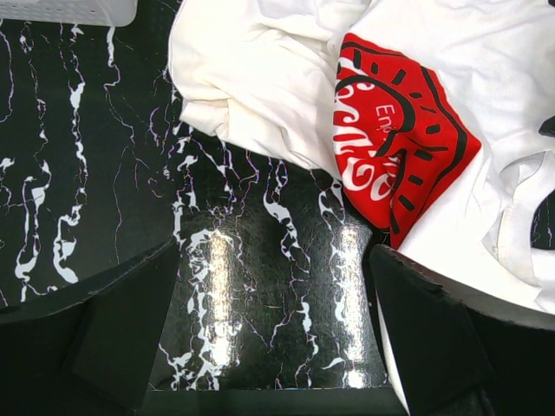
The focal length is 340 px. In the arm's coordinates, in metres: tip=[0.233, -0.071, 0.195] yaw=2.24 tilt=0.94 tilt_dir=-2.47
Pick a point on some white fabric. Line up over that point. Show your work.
White fabric: pixel (253, 65)
Going straight down, the gripper lands at: (278, 245)
Gap right in the picture ≈ -0.025 m
Gap up in the picture ≈ 0.176 m
Picture right, in the arm's axes = (cos(yaw), sin(yaw)) = (cos(2.24), sin(2.24)) = (-0.620, 0.784)
Picture up, in the arm's axes = (-sin(yaw), cos(yaw)) = (-0.784, -0.620)
Move = gap right × picture right + gap up × picture up = -0.025 × (-0.620, 0.784) + 0.176 × (-0.784, -0.620) = (-0.122, -0.129) m
Target = tip + move = (0.233, -0.071) + (-0.122, -0.129) = (0.111, -0.200) m
Distance to move = √((-0.122)² + (-0.129)²) = 0.178 m
Lined up to begin with (within 0.02 m)? 0.178 ≥ 0.02, so no
